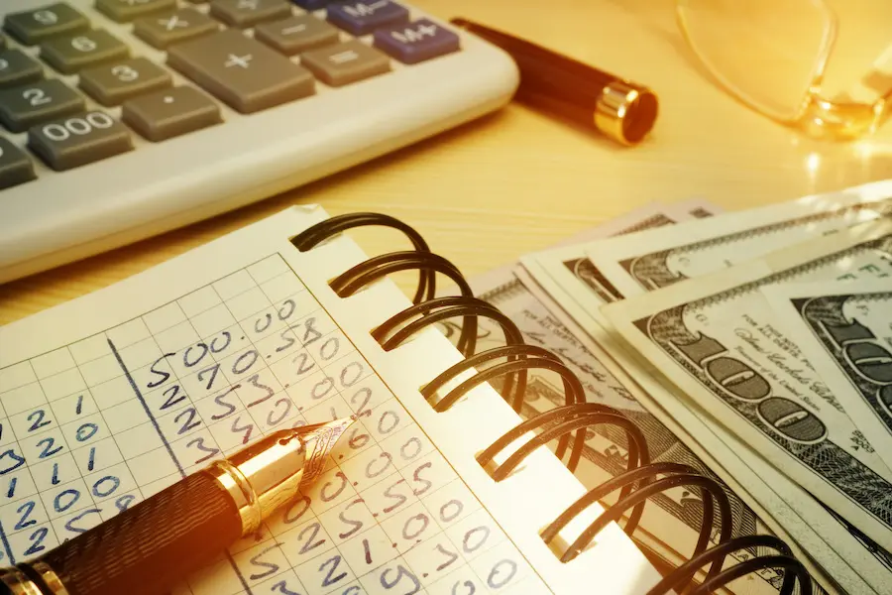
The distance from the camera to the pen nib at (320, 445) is 14.8 cm.
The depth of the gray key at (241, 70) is 21.0 cm.
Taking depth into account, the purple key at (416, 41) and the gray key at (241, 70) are 3.5 cm apart.
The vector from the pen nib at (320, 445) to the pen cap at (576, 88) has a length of 11.0 cm.
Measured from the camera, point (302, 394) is 15.6 cm away.
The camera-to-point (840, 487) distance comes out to 17.2 cm.
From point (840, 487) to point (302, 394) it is 7.8 cm.
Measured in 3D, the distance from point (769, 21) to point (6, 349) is 19.1 cm.
